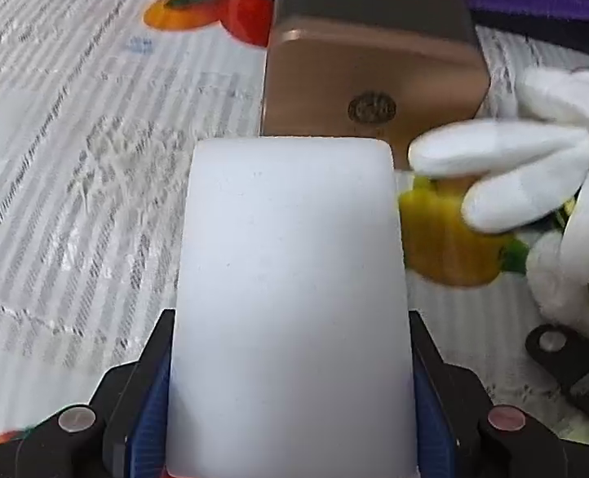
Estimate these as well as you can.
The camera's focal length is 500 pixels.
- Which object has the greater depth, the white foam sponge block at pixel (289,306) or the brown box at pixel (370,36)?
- the brown box
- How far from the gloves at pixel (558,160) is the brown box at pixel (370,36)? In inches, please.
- about 3.1 inches
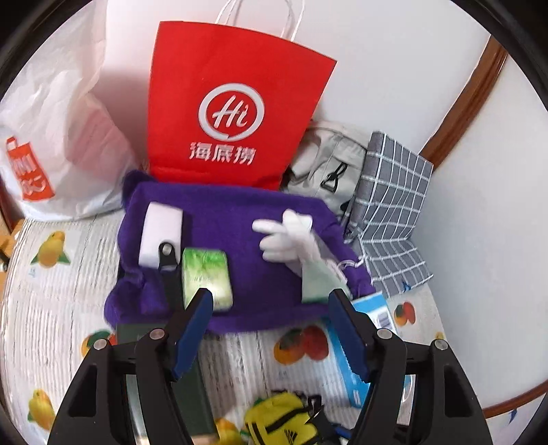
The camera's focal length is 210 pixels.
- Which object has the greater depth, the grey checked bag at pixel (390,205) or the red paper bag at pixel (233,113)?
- the grey checked bag
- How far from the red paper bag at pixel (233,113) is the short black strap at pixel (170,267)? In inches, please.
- about 8.2 inches
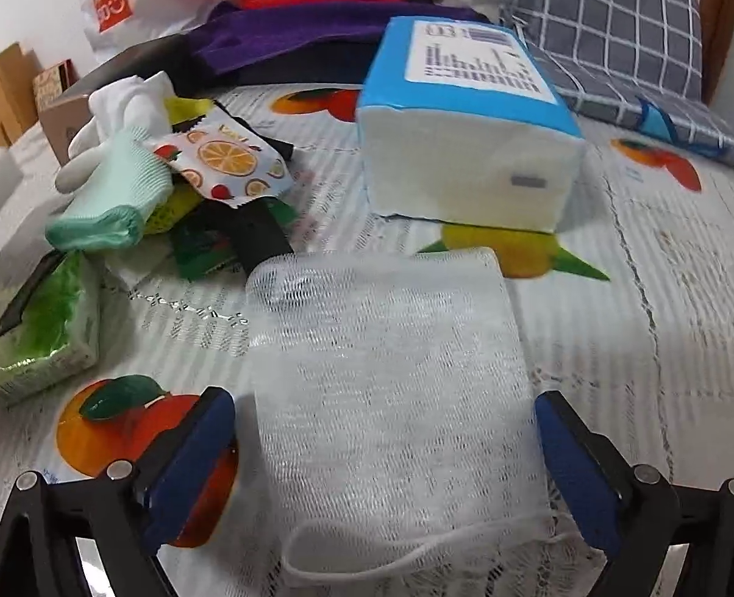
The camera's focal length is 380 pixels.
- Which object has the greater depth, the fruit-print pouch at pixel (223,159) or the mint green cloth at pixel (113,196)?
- the fruit-print pouch
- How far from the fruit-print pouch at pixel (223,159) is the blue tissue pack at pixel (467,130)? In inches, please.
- about 3.9 inches
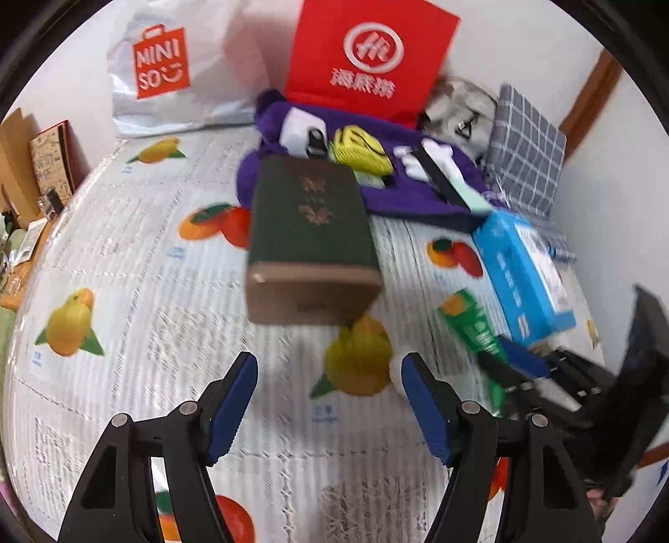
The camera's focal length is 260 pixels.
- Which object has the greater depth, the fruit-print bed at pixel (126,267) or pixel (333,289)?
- the fruit-print bed at pixel (126,267)
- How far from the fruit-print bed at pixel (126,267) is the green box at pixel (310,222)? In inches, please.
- about 6.5 inches
